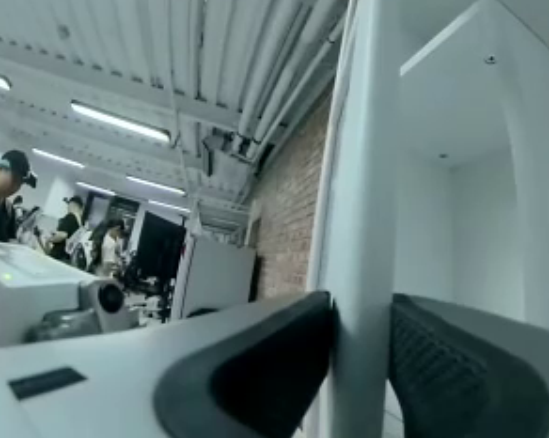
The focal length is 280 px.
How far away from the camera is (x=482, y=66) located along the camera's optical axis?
20.0 cm

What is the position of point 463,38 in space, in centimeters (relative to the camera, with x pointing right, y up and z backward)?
(16.0, 15.8, -17.8)

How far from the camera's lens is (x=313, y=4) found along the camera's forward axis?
4.097 feet

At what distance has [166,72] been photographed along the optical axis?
8.495 feet

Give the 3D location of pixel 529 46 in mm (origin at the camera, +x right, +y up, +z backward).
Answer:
(190, 130, -132)

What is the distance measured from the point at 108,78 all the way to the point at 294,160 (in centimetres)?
235.9

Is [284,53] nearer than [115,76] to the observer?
Yes

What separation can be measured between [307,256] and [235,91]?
2001 millimetres

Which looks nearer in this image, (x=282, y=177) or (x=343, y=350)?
(x=343, y=350)

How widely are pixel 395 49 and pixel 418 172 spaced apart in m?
0.365

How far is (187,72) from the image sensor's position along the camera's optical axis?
2.532 m

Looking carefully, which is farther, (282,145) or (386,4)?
(282,145)

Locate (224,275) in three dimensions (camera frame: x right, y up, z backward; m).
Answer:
(-0.393, -0.441, -2.337)

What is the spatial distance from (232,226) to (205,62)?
2.108m

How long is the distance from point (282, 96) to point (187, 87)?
140.7 cm

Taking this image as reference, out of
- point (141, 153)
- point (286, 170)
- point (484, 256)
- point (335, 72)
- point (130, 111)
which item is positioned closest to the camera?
point (484, 256)

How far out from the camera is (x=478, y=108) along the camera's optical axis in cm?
26.2

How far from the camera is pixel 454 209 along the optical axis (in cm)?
42.5

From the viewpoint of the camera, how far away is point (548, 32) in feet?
0.433

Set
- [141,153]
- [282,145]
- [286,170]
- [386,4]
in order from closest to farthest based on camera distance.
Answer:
[386,4], [286,170], [282,145], [141,153]

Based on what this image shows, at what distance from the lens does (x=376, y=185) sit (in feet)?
0.338

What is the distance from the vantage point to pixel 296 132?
2.248 metres

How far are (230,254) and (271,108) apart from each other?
1.188 metres
